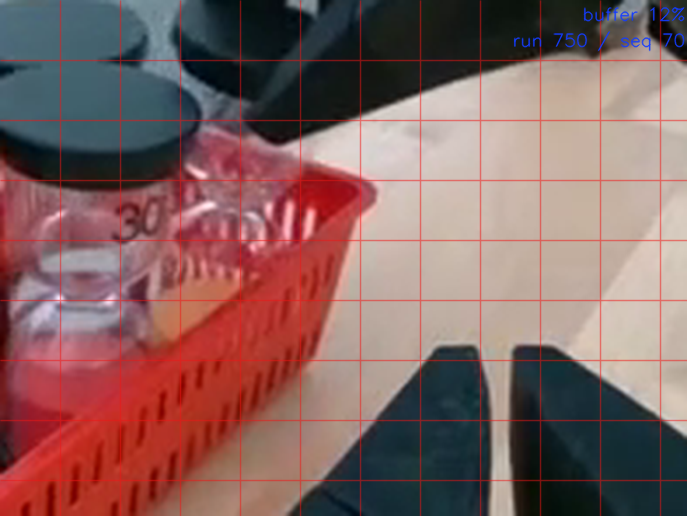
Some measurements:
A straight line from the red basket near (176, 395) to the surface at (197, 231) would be 4.3 centimeters long.
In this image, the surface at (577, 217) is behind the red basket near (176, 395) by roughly 14.7 centimeters.
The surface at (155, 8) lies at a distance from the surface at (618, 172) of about 232.9 centimeters.
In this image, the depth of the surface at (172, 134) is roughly 23.6 centimeters.
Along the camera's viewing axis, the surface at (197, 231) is 28.6 centimeters out.
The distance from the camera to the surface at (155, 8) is 264.0 centimeters.
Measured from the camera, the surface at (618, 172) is 44.5 centimeters away.
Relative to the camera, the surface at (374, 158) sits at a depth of 44.6 centimeters.
